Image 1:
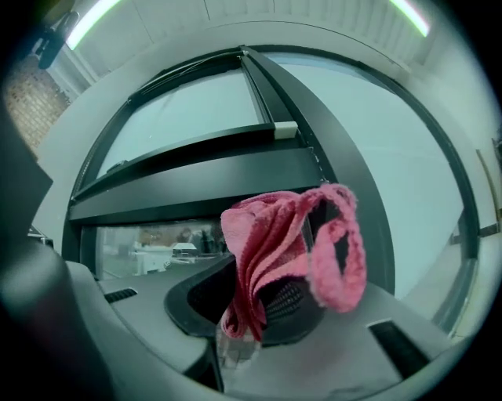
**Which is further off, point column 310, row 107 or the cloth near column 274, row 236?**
Point column 310, row 107.

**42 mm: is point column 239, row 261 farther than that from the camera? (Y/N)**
Y.

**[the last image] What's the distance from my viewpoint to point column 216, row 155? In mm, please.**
176 mm.

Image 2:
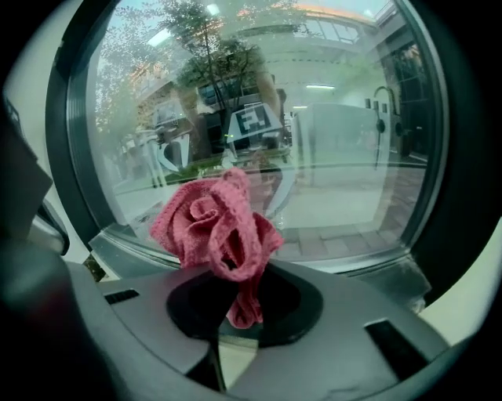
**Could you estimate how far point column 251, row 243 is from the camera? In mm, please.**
78 mm.

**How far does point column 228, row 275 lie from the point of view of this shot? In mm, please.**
68 mm.

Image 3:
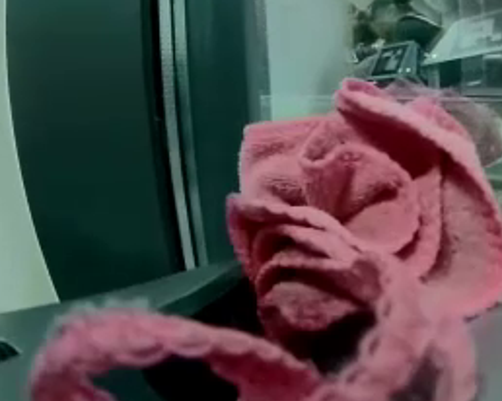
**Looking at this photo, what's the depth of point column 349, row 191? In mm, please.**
94 mm.

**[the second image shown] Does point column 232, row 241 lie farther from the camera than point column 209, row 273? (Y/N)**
Y.

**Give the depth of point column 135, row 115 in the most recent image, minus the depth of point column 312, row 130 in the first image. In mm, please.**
53 mm.

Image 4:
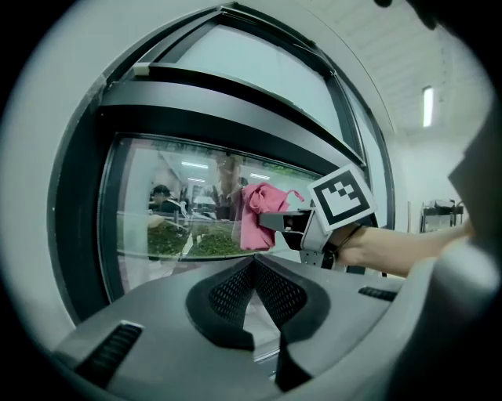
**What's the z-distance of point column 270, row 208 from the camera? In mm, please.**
233 mm.

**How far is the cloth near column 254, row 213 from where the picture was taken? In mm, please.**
228 mm.

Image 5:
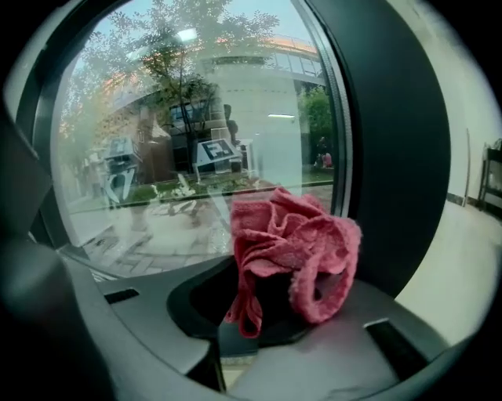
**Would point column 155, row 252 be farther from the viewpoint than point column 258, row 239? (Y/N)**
Y.

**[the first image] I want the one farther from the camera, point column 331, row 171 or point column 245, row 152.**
Point column 245, row 152.

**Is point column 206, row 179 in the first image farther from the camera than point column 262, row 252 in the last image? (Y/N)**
Y.

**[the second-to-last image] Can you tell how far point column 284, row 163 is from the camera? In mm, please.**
322 mm.

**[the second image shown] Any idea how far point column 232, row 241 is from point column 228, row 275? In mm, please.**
25 mm.

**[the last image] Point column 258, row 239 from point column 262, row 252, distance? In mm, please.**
10 mm.

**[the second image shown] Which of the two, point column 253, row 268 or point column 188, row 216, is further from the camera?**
Point column 188, row 216.

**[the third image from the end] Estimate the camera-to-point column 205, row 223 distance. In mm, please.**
242 mm.

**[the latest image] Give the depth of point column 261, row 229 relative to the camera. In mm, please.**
90 mm.

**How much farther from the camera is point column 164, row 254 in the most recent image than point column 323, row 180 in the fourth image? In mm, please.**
398 mm.

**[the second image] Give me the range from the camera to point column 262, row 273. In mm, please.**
78 mm.

